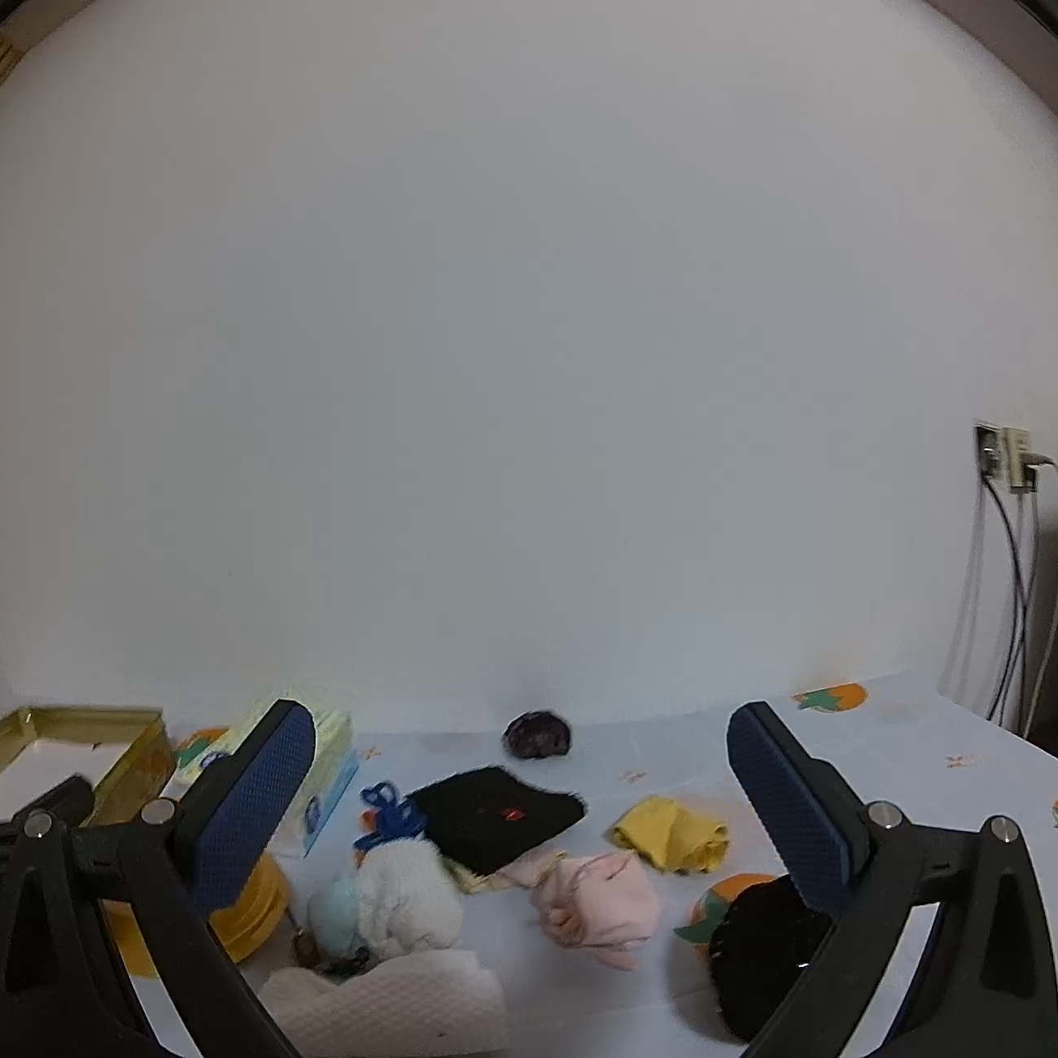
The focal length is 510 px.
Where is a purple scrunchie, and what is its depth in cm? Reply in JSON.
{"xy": [537, 735], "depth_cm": 42.1}
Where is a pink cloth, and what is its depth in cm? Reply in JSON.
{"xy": [601, 900], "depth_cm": 20.9}
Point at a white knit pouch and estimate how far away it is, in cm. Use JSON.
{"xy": [405, 896], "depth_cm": 21.1}
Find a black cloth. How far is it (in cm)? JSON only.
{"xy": [499, 815], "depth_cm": 29.0}
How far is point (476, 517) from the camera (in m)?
0.450
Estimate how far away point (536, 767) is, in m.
0.409
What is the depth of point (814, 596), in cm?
47.0
